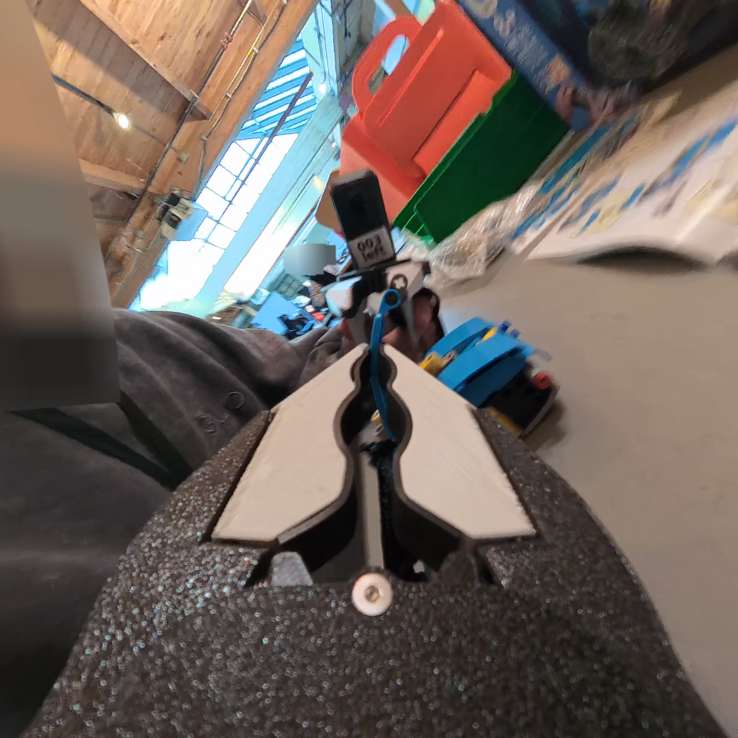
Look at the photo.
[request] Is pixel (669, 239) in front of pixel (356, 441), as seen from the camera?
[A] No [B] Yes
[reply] [B] Yes
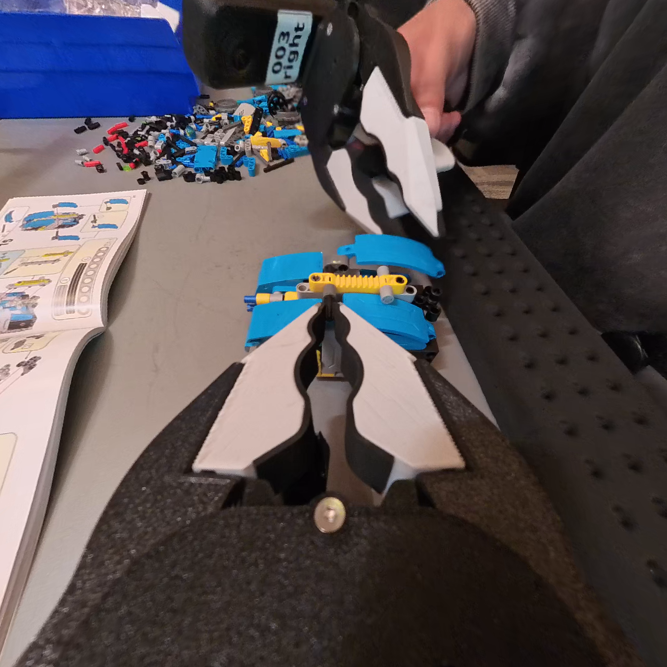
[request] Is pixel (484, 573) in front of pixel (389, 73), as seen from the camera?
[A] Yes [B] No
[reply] [A] Yes
